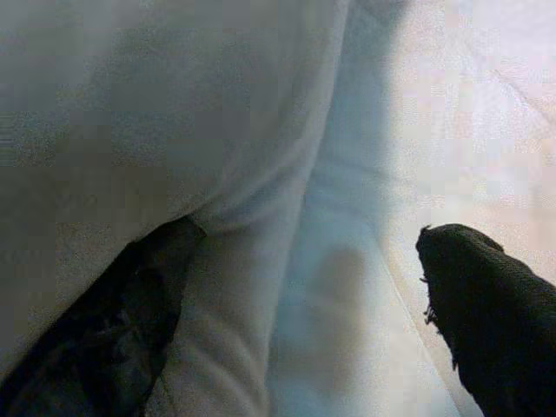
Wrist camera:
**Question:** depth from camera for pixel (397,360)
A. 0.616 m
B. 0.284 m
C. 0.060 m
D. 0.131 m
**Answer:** D.

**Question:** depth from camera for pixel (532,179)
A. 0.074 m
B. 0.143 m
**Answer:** B.

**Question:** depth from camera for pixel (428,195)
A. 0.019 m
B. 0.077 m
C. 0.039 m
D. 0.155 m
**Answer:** D.

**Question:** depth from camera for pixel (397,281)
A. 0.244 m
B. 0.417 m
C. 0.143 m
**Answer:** C.

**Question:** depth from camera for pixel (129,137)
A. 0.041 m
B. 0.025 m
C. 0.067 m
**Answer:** C.

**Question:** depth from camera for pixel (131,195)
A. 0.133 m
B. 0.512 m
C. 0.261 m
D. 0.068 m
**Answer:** D.

